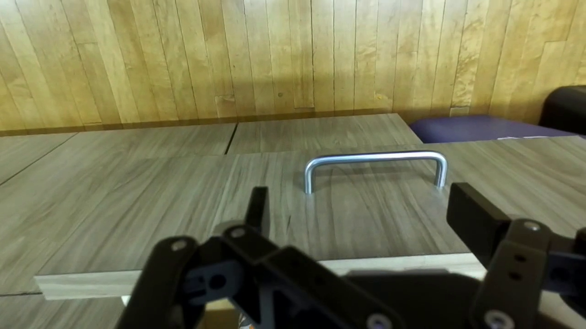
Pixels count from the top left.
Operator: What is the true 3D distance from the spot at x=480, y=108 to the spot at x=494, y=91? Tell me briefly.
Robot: Best guess: 5.8 cm.
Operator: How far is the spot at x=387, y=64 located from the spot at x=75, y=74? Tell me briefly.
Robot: ~87.1 cm
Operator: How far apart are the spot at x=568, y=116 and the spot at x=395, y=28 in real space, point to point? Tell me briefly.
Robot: About 53.6 cm.
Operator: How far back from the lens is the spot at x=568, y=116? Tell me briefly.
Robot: It's about 91.9 cm away.
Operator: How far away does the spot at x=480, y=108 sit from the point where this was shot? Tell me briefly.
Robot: Looks like 100.2 cm.
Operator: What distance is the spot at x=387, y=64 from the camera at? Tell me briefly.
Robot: 93.8 cm.
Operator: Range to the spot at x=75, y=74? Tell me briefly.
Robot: Close to 93.5 cm.
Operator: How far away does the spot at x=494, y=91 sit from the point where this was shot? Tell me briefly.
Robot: Roughly 98.0 cm.
